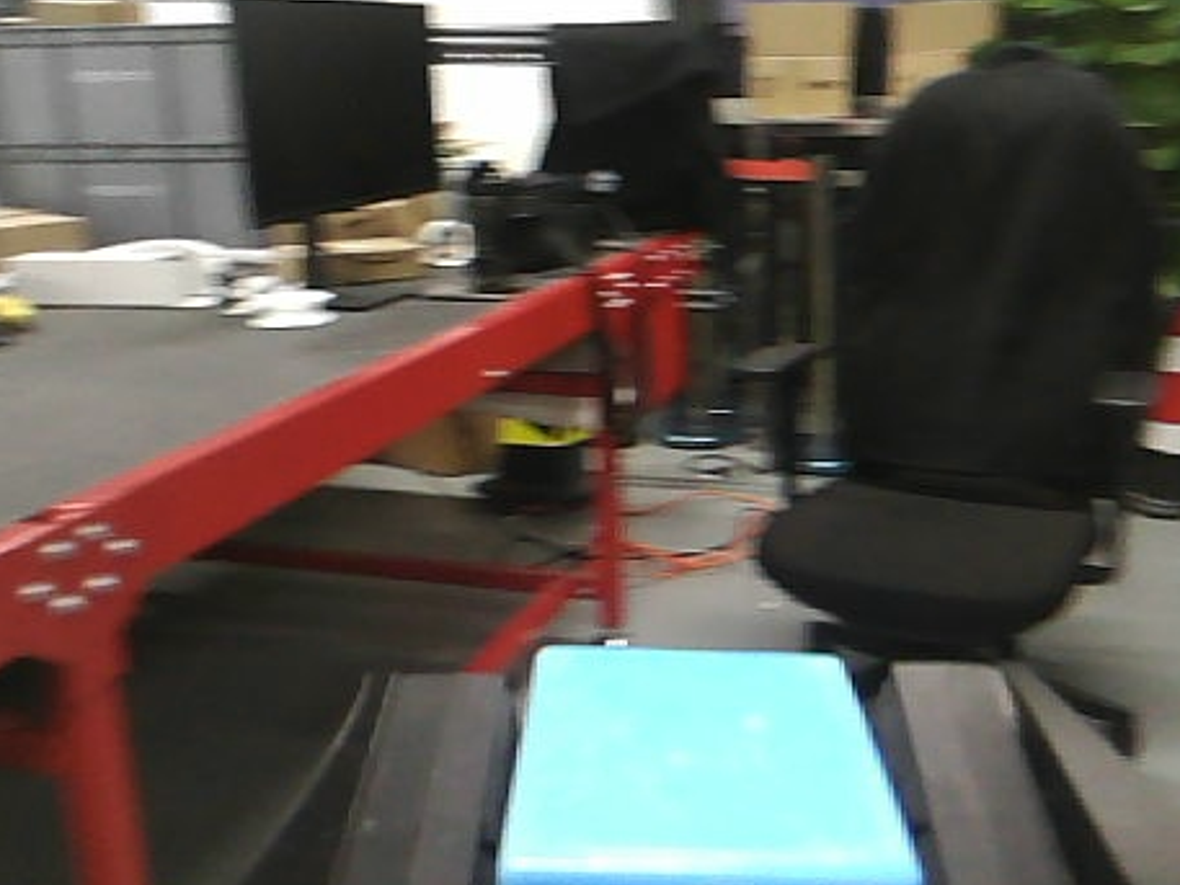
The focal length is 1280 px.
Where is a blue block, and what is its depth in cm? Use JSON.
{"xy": [706, 806], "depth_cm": 8.8}
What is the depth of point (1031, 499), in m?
2.076
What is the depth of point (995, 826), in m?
0.091
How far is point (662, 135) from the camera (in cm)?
245.8
